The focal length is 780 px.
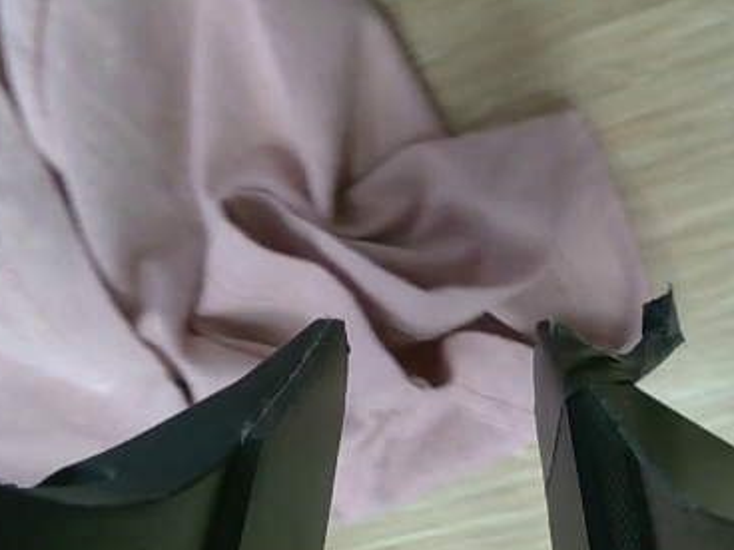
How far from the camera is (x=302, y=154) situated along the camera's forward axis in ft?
0.603

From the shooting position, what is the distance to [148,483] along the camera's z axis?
0.241ft

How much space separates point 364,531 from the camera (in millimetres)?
237

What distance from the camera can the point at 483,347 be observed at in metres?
0.184

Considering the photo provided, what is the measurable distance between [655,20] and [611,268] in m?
0.056

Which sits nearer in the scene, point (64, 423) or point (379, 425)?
point (379, 425)

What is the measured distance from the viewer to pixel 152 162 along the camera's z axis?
19.6 centimetres

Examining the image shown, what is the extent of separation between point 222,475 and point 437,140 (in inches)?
4.72

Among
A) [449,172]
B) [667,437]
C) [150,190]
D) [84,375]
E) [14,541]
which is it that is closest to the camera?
[14,541]

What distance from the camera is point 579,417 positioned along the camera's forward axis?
0.345ft

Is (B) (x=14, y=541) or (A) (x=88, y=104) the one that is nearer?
(B) (x=14, y=541)

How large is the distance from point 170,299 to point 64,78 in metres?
0.058

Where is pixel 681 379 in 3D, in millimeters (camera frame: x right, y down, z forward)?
(78, 26, 189)

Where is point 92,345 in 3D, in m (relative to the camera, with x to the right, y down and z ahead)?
(-0.070, 0.018, 0.209)

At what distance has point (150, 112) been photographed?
0.194m

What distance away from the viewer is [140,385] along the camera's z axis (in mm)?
216

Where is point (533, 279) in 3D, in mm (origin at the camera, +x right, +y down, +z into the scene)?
(37, 1, 170)

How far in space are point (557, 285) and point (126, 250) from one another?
0.104m

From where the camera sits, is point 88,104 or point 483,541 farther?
point 483,541

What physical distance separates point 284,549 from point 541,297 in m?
0.095

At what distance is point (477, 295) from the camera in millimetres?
175

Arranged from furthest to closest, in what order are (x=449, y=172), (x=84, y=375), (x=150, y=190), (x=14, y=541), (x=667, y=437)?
(x=84, y=375), (x=150, y=190), (x=449, y=172), (x=667, y=437), (x=14, y=541)

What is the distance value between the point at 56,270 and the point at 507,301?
110 millimetres
